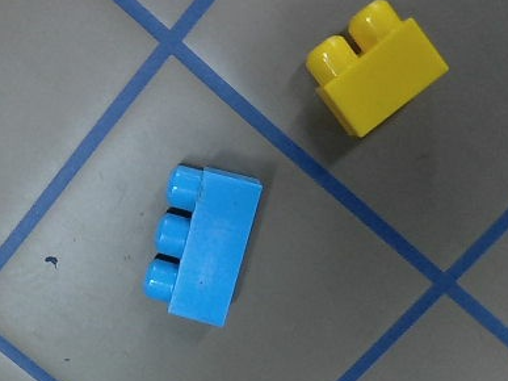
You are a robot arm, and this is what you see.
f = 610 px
(1) Which object has less sideways clearance from the picture's right border, the yellow block seen at (x=364, y=87) or the blue block seen at (x=206, y=238)?
Solution: the yellow block
(2) Is a leftward sweep from the image centre the one that risks meeting the yellow block seen at (x=364, y=87)?
Solution: no
